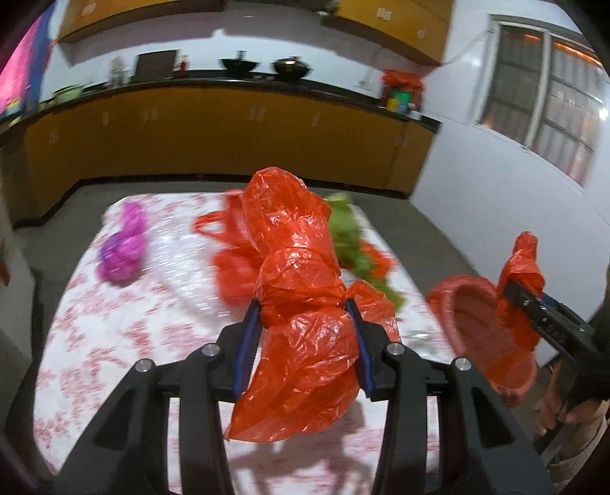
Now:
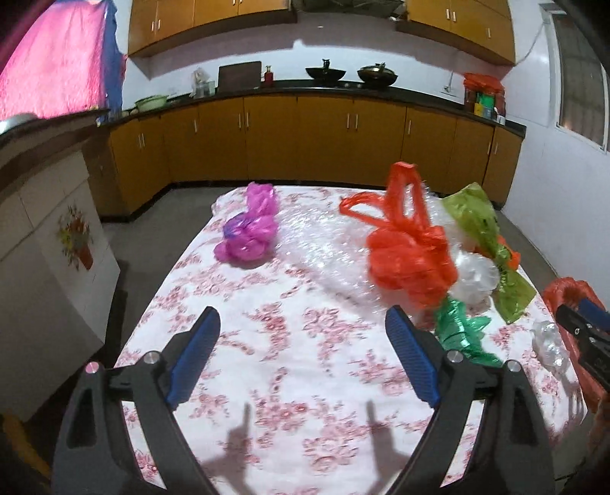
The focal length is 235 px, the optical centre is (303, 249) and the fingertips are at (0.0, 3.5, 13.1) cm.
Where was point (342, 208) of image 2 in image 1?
[197, 227]
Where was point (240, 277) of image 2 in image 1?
[116, 296]
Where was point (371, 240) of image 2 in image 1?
[212, 262]
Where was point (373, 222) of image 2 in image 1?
[223, 240]
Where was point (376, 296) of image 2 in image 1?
[225, 311]
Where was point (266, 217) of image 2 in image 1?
[135, 237]
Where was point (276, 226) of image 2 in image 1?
[145, 244]
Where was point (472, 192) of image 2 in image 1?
[334, 204]
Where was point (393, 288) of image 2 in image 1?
[237, 305]
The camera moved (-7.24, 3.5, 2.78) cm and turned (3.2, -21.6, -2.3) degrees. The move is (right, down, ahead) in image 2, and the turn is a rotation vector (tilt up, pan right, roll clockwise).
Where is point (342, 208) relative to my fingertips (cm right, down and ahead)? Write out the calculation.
Same point in image 1: (197, 227)
Lens distortion: too large to triangulate
Depth ~ 28.1 cm
Right of the camera = (x - centre x) * depth / focal length = (342 - 303) * 28.1 / 235 = 4.7 cm
Down from the camera = (y - centre y) * depth / focal length = (208 - 249) * 28.1 / 235 = -4.9 cm
From the fingertips = (right, down, depth) - fingertips = (4.7, -4.9, 28.1) - (0.0, 3.5, 13.1) = (4.7, -8.4, 15.0) cm
Between the fingers? no
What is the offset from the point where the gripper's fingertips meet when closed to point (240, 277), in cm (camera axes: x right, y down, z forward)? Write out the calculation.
Same point in image 1: (116, 296)
Lens distortion: too large to triangulate
Depth ~ 27.8 cm
Right of the camera ~ -7.7 cm
Down from the camera ~ 3.4 cm
From the fingertips = (right, down, depth) - fingertips = (-7.7, 3.4, 27.8) - (0.0, 3.5, 13.1) = (-7.7, -0.1, 14.7) cm
Between the fingers? no
